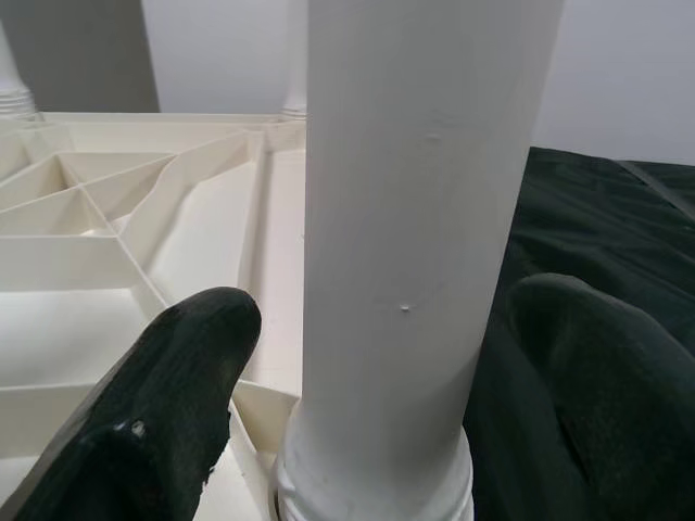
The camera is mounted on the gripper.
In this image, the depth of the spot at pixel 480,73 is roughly 6.0 cm.
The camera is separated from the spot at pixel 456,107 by 5.9 cm.
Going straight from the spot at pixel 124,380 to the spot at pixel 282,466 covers 5.8 cm.
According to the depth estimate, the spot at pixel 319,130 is 6.8 cm from the camera.
